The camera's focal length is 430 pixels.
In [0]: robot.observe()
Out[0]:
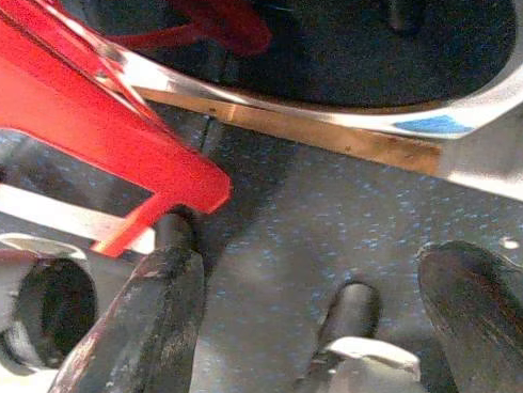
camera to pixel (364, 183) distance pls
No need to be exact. The depth at pixel (364, 183) is 63 centimetres.
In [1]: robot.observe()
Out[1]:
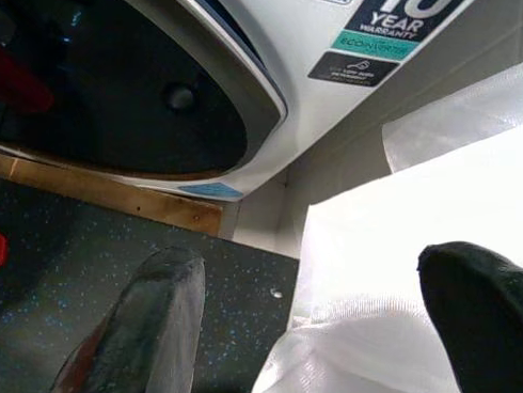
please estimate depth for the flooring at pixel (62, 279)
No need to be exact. The distance from the camera to the flooring at pixel (62, 279) is 59 centimetres.
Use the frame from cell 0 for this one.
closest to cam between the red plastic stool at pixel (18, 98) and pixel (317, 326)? Measured from the camera, the closer of the red plastic stool at pixel (18, 98) and pixel (317, 326) is the red plastic stool at pixel (18, 98).
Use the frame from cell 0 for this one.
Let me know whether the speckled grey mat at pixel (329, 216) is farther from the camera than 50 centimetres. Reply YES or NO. YES
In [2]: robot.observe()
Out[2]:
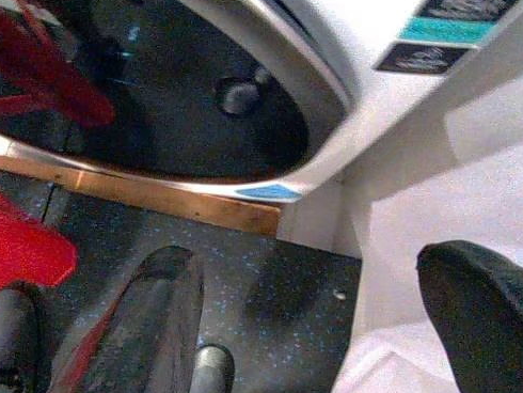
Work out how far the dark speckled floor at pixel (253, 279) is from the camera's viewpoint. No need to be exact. The dark speckled floor at pixel (253, 279) is at a depth of 64 centimetres.
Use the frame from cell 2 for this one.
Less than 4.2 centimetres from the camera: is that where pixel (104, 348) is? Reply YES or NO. NO
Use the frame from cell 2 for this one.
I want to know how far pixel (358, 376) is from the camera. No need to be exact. The depth at pixel (358, 376) is 27 centimetres.
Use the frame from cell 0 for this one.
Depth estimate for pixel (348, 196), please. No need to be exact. The range from the camera to pixel (348, 196) is 63 centimetres.
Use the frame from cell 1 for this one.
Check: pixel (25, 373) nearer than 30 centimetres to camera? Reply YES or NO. NO
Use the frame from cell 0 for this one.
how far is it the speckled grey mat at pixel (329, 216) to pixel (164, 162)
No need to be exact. Pixel (164, 162) lies at a distance from the speckled grey mat at pixel (329, 216) of about 26 centimetres.
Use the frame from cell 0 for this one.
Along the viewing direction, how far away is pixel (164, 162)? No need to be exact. The camera's distance to pixel (164, 162) comes out to 48 centimetres.
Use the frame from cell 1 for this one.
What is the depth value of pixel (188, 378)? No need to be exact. From the lens, pixel (188, 378) is about 8 centimetres away.
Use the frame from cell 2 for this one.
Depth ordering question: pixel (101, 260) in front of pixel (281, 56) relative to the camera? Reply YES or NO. NO
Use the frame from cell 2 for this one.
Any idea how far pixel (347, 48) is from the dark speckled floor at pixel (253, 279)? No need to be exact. The distance from pixel (347, 48) to the dark speckled floor at pixel (253, 279) is 45 centimetres.
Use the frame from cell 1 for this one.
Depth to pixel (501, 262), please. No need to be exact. Looking through the camera, pixel (501, 262) is about 8 centimetres away.
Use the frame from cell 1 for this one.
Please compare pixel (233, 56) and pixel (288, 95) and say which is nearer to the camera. Between pixel (233, 56) and pixel (288, 95), the one closer to the camera is pixel (233, 56).
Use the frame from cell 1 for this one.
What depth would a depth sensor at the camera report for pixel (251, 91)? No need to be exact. The distance between the lens and pixel (251, 91) is 24 centimetres.
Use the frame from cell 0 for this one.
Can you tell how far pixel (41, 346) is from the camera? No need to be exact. The depth at pixel (41, 346) is 28 centimetres.
